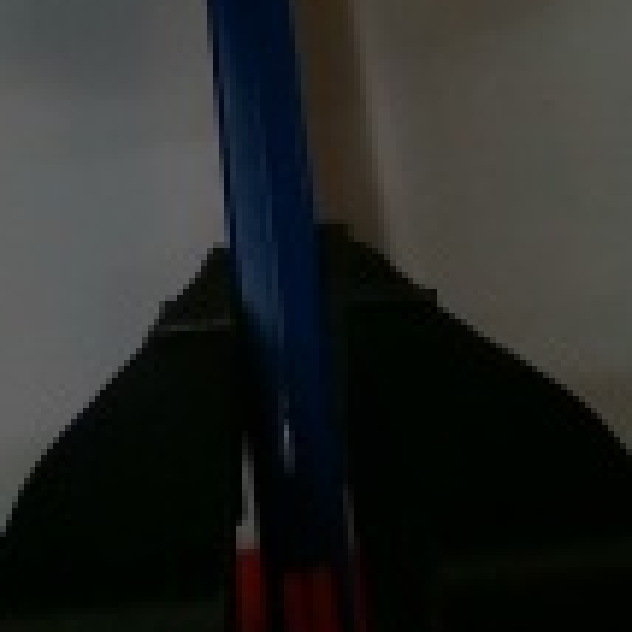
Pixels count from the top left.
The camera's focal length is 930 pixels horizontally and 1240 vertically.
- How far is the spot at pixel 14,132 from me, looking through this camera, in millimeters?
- 176 mm
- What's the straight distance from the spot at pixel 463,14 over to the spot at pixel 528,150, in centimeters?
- 2.6 cm
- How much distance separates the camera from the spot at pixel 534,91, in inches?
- 7.6 in
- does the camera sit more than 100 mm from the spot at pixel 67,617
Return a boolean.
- false
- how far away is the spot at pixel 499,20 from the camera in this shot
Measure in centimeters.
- 19.5 cm
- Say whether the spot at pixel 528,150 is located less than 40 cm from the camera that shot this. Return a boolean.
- true
